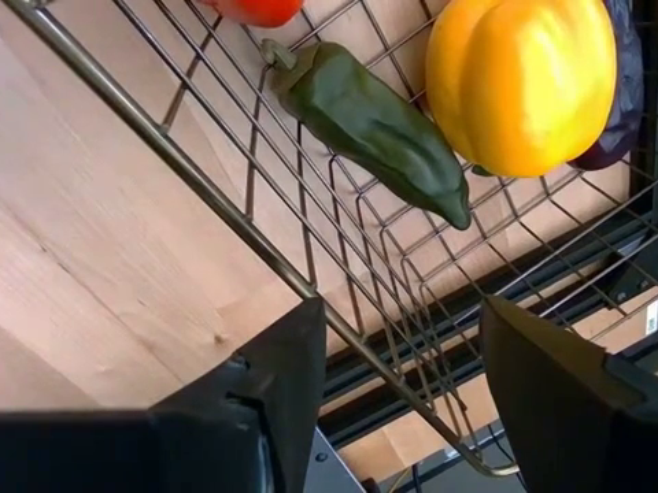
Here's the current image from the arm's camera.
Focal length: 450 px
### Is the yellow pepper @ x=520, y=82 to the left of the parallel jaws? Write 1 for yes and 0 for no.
0

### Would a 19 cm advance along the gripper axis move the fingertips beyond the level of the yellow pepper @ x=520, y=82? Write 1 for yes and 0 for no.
1

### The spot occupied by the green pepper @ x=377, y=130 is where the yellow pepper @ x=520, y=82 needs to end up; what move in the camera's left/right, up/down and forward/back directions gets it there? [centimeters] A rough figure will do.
left 6 cm, down 1 cm and forward 3 cm

